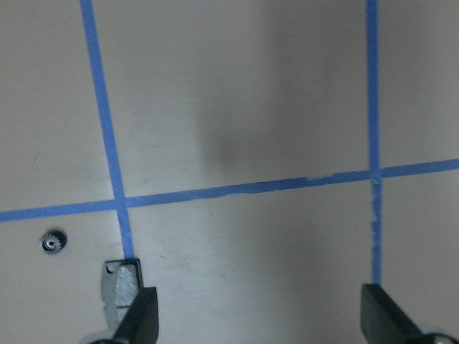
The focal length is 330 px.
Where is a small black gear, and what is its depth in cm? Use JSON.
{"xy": [53, 241], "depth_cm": 31.2}
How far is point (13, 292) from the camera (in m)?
0.33
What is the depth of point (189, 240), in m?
0.32
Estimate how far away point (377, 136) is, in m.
0.31
